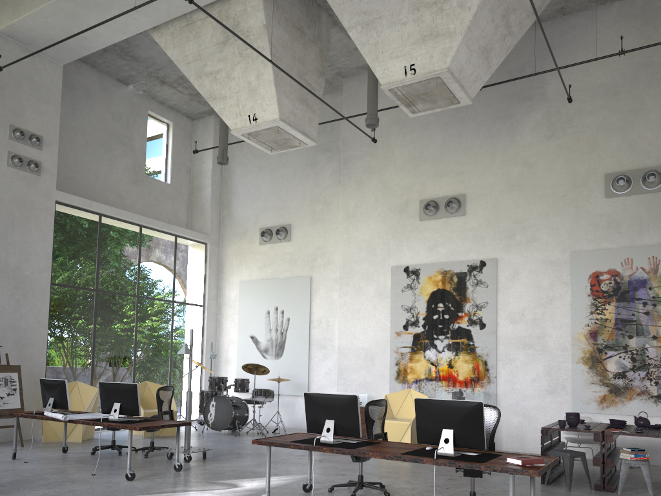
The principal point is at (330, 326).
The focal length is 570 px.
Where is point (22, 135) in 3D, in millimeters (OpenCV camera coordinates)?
(-6054, -3749, 11137)

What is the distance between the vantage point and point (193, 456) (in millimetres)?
9655

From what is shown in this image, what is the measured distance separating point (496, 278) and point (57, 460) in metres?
8.65

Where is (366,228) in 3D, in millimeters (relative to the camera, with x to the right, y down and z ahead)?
(831, -2270, 13147)

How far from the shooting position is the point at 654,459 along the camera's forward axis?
32.3ft

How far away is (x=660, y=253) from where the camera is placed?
32.8ft

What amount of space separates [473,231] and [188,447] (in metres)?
7.08

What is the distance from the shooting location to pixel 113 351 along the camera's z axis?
30.1 metres

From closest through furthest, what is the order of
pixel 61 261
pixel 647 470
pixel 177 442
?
1. pixel 647 470
2. pixel 177 442
3. pixel 61 261

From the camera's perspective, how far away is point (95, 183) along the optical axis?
13.5 m

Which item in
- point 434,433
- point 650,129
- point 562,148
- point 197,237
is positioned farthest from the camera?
point 197,237

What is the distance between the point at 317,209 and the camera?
47.4 ft

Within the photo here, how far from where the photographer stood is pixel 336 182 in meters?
14.2

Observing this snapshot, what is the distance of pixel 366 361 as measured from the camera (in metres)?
12.9

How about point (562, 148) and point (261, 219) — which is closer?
point (562, 148)

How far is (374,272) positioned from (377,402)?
20.8ft

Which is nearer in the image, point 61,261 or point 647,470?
point 647,470

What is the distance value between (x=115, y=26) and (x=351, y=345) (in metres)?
7.96

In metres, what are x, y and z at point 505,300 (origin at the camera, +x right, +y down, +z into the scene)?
(3.50, -0.53, 11.38)

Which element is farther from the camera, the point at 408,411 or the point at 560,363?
the point at 408,411

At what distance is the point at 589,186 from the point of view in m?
10.7

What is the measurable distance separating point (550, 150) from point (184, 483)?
910 cm

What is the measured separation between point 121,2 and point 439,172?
6.87 m
